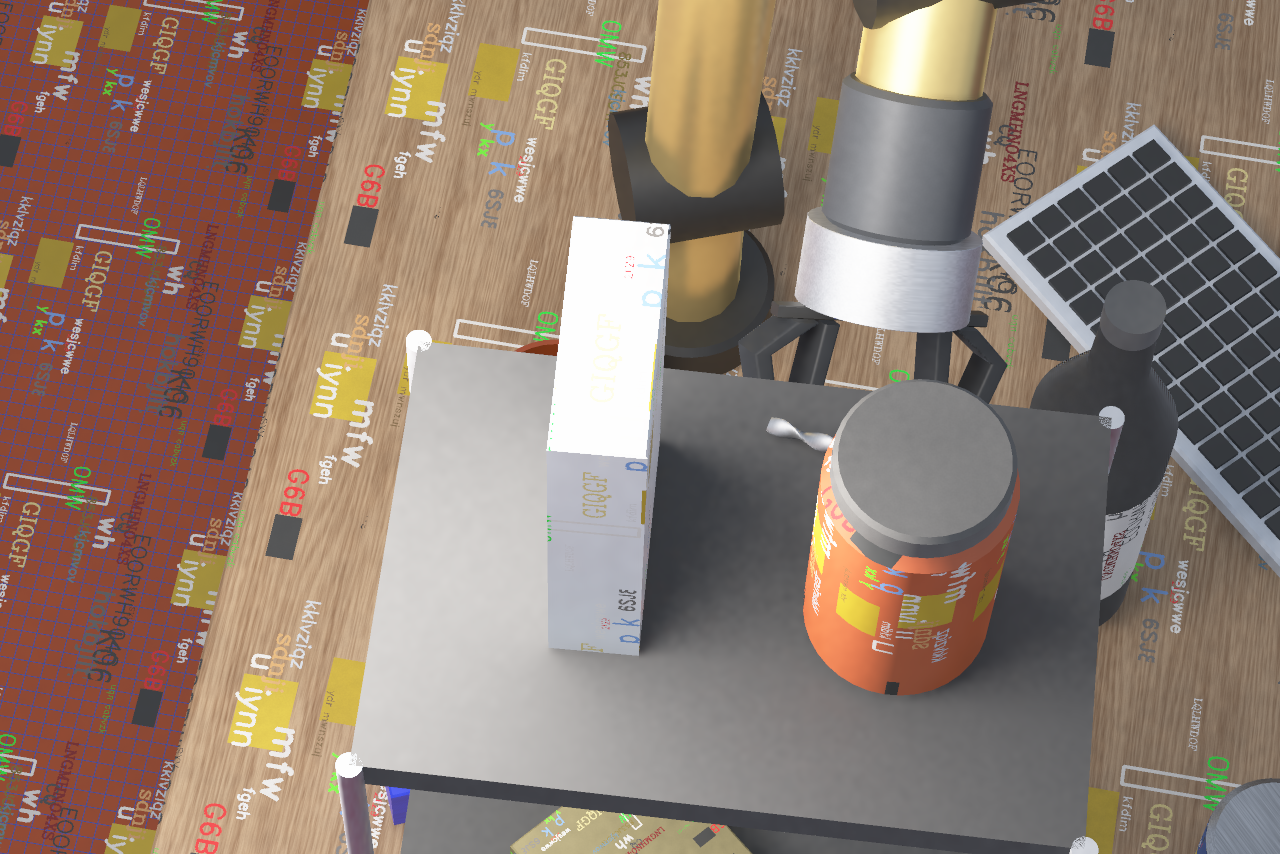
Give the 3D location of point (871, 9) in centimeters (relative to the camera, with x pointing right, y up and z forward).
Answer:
(10.2, 18.4, 161.2)

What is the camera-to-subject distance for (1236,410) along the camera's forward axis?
2062mm

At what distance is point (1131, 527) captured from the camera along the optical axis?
1.907 m

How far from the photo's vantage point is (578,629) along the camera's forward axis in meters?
1.397

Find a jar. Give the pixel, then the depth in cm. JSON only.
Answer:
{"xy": [910, 536], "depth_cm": 129.1}

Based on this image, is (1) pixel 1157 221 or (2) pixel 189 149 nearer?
(1) pixel 1157 221

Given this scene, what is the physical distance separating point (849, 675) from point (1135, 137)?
0.823m

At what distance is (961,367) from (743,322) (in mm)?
131

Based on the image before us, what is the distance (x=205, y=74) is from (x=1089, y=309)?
47.45 inches

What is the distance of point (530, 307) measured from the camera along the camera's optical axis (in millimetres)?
2103

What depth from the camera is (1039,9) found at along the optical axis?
220.6cm

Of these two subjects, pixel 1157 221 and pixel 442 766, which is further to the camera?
pixel 1157 221

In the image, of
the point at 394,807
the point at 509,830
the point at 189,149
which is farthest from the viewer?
the point at 189,149

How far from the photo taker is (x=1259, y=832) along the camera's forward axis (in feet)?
6.050

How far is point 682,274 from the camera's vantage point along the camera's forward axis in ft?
6.606

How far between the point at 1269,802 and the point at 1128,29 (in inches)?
21.82

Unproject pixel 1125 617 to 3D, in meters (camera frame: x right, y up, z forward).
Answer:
(0.269, -0.105, 2.019)

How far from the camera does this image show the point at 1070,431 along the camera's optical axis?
146.4 cm
